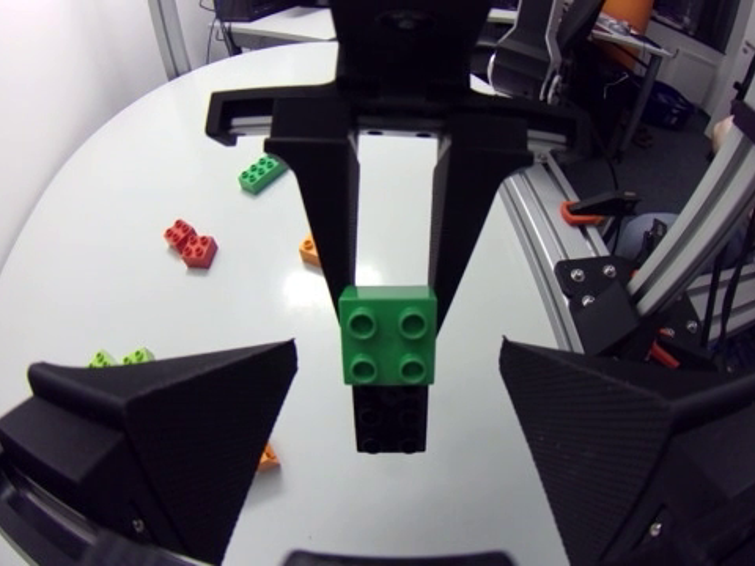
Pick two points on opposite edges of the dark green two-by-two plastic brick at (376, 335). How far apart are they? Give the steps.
Actual span ~ 3.0 cm
Endpoints: (342, 335), (434, 335)
Apparent span = 434 - 342 = 92 px
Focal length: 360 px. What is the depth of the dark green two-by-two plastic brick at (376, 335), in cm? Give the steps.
Distance = focal length * actual span / apparent span = 360 * 3.0 / 92 = 11.7 cm
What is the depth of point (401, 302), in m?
0.113
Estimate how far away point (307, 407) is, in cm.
27.1
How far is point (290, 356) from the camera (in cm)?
10.6
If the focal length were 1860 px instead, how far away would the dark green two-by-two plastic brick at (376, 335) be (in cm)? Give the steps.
Distance = focal length * actual span / apparent span = 1860 * 3.0 / 92 = 60.7 cm
